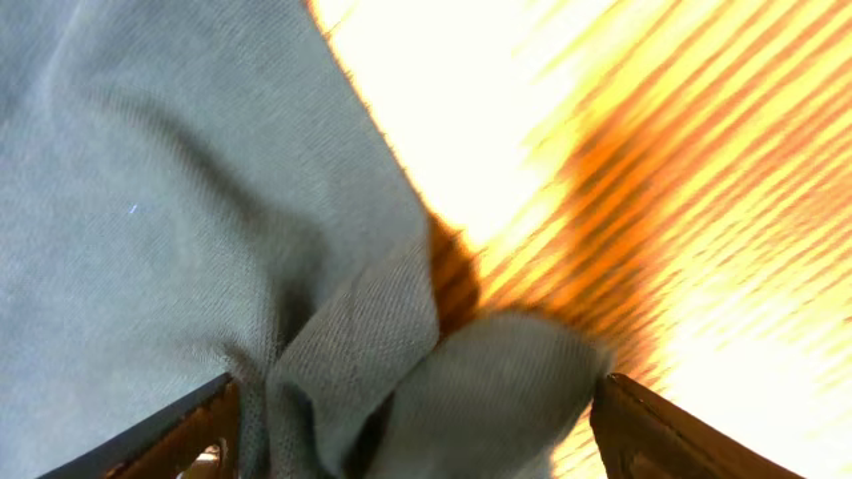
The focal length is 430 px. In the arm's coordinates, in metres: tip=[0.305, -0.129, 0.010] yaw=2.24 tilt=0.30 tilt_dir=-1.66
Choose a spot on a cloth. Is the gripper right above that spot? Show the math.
Cloth: pixel (214, 230)
Where the gripper would land: (432, 369)
Gap right in the picture: about -0.059 m
Gap up in the picture: about 0.032 m
Picture right, in the arm's axes = (cos(yaw), sin(yaw)) = (cos(2.24), sin(2.24)) = (-0.620, 0.784)
Picture up, in the arm's axes = (-sin(yaw), cos(yaw)) = (-0.784, -0.620)
Move = gap right * picture right + gap up * picture up = -0.059 * (-0.620, 0.784) + 0.032 * (-0.784, -0.620) = (0.011, -0.066) m
Target = tip + move = (0.305, -0.129) + (0.011, -0.066) = (0.316, -0.195) m
Distance to move = sqrt(0.011^2 + (-0.066)^2) = 0.067 m
Lined up (within 0.02 m)? 0.067 >= 0.02, so no
